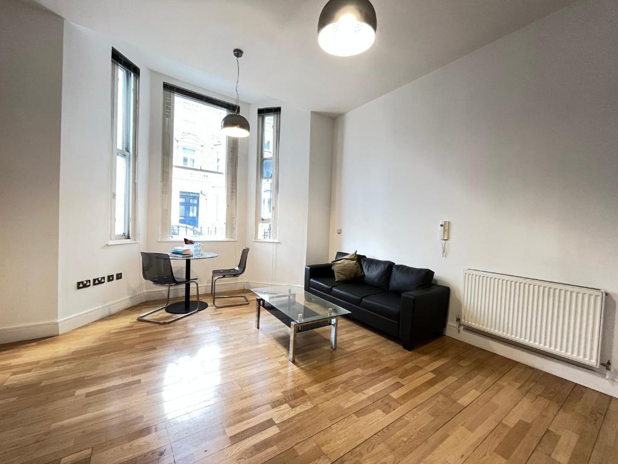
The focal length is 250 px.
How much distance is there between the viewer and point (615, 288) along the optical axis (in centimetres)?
208

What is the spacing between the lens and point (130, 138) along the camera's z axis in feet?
12.4

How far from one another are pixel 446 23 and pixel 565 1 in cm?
99

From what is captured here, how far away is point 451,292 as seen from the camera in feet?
10.3

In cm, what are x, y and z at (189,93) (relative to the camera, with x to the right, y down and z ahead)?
(-214, -247, 446)

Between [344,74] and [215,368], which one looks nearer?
[215,368]

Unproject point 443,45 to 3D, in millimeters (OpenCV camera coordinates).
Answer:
(1509, -2100, 2797)

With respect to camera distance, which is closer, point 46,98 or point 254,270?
point 46,98

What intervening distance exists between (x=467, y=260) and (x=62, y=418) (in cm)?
389

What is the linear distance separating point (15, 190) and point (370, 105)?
4694 mm

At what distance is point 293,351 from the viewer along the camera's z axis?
7.98 feet

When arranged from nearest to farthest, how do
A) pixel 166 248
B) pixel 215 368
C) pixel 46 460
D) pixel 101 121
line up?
pixel 46 460 < pixel 215 368 < pixel 101 121 < pixel 166 248

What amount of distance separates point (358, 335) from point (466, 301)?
52.5 inches

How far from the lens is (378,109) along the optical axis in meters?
4.07

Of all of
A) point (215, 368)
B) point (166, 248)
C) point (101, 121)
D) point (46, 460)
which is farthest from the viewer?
point (166, 248)

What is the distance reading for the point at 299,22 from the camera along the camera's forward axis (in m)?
2.53

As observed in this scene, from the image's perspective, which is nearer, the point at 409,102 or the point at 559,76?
the point at 559,76

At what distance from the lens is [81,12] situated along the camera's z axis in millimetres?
2553

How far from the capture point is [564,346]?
2240mm

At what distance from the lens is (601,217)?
215 cm

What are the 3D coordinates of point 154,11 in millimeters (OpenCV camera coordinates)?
(-1533, -2179, 2465)

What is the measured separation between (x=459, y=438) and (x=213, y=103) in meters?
5.63

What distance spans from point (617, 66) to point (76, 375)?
17.2 feet
